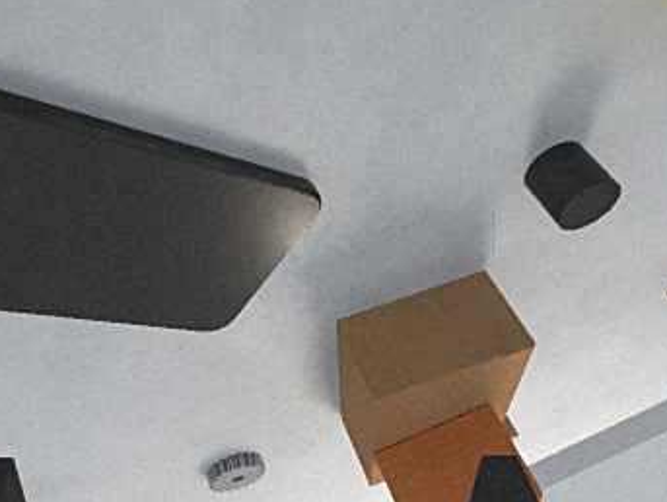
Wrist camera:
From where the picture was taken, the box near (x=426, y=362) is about 27.9 cm away.
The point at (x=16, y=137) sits 15.6 cm from the camera.
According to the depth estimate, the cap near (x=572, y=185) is 24.6 cm from the camera.
